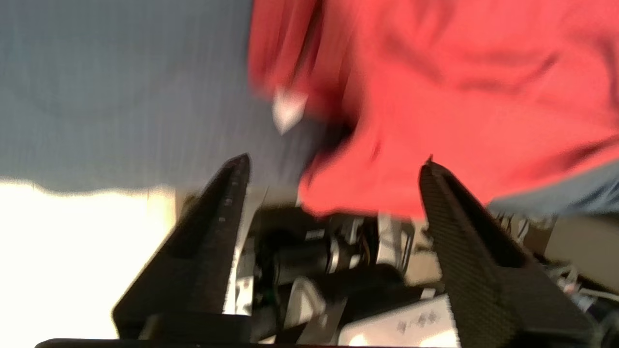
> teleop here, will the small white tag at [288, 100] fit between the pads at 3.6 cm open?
yep
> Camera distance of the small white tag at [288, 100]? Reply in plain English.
The estimated depth of the small white tag at [288, 100] from the camera is 17 cm.
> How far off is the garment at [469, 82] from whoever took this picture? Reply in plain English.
The garment at [469, 82] is at a depth of 21 cm.
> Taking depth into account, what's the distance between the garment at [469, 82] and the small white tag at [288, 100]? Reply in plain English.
The distance from the garment at [469, 82] to the small white tag at [288, 100] is 13 cm.
